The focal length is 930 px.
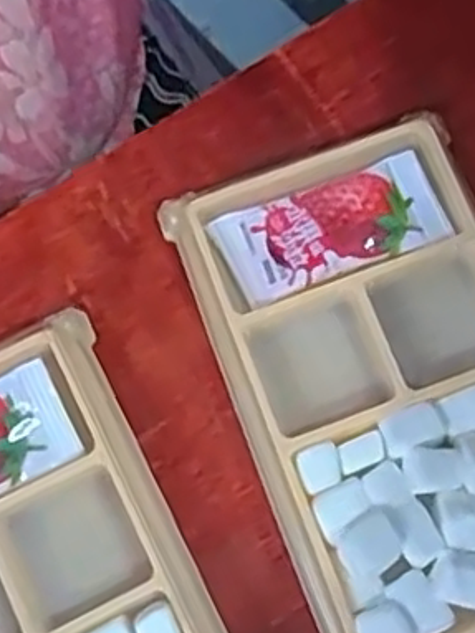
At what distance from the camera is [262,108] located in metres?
0.264

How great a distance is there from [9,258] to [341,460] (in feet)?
0.351

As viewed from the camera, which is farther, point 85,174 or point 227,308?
point 85,174

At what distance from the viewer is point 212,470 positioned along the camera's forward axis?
0.235 metres

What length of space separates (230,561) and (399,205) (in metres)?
0.100

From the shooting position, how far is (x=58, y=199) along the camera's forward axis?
0.263 meters

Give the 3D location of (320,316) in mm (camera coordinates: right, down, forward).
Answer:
(22, 0, 240)

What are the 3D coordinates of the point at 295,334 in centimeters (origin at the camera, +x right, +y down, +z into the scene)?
(1.5, 0.5, 23.8)

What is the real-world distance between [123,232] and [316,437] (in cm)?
8.0

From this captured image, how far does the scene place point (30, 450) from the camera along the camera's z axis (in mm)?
233

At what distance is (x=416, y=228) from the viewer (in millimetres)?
239

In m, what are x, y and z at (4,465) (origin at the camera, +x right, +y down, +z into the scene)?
(-0.056, 0.036, 0.230)

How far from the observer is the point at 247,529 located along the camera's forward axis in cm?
22.9

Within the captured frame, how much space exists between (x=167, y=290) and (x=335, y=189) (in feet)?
0.168

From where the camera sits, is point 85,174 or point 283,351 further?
point 85,174

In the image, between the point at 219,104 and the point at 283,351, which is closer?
the point at 283,351

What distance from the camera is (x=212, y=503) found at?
232 mm

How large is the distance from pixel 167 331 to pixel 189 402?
0.065 ft

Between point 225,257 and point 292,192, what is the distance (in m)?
0.024

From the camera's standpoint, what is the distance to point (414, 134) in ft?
0.807

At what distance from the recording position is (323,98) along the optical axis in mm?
265
